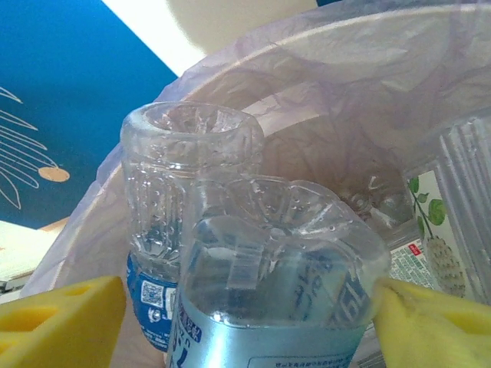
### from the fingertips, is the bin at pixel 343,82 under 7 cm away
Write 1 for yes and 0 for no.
0

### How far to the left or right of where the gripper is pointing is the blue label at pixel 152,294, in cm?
4.5 left

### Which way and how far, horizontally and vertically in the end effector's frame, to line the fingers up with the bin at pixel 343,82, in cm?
4.6 right / 5.1 up

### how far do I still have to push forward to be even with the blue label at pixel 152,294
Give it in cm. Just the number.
3.3

